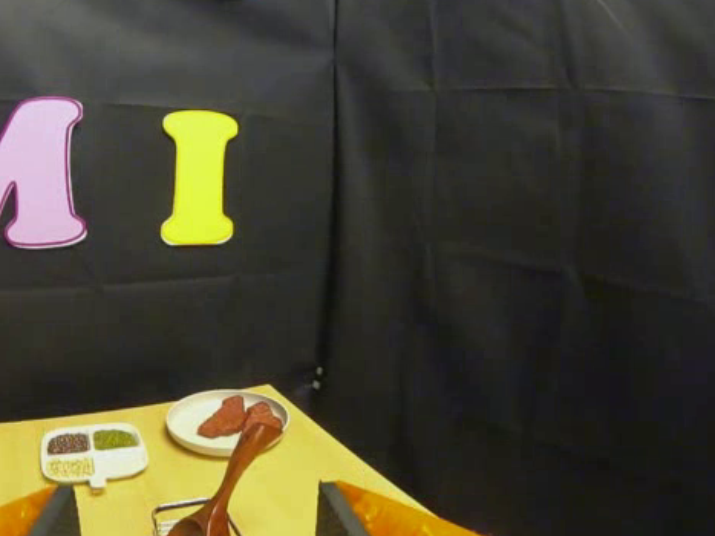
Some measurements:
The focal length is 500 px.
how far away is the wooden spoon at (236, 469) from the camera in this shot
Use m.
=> 0.424 meters.
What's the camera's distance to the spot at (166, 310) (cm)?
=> 94.2 centimeters.
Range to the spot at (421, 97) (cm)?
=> 107.1 centimeters.
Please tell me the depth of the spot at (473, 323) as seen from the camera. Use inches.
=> 40.0 inches.
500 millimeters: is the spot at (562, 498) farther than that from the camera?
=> Yes.
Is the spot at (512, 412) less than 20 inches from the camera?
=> No.
